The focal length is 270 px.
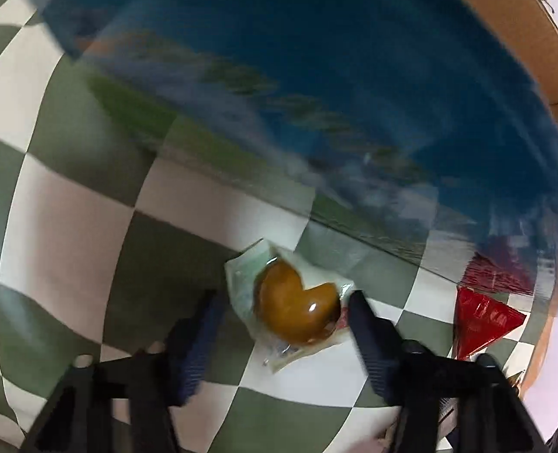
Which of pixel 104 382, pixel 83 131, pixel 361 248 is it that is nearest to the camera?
pixel 104 382

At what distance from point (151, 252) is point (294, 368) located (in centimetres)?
9.3

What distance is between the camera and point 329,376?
0.436ft

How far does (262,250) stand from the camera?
0.391ft

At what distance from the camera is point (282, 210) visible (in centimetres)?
12.2

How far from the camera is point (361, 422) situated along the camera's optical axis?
0.463 ft

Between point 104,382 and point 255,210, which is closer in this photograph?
point 104,382

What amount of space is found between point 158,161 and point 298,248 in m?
0.075

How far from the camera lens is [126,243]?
10.5cm

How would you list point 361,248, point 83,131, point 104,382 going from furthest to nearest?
1. point 361,248
2. point 83,131
3. point 104,382

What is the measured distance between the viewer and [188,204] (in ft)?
0.363

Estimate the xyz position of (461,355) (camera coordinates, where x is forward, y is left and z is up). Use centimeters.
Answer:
(15.1, -13.8, -9.8)

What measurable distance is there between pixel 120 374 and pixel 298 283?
0.077 m

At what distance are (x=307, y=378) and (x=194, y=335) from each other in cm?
8.2

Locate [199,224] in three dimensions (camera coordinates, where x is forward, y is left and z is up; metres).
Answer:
(0.113, 0.035, 0.001)

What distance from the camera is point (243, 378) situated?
0.402ft

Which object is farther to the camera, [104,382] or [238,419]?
[238,419]

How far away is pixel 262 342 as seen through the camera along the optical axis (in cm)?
12.3

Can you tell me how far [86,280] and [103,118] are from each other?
0.075m

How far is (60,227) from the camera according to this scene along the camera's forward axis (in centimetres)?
9.5

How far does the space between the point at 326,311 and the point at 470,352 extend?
5.50 inches

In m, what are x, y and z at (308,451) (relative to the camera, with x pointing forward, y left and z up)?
(0.134, -0.020, -0.155)

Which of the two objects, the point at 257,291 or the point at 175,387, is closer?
the point at 175,387
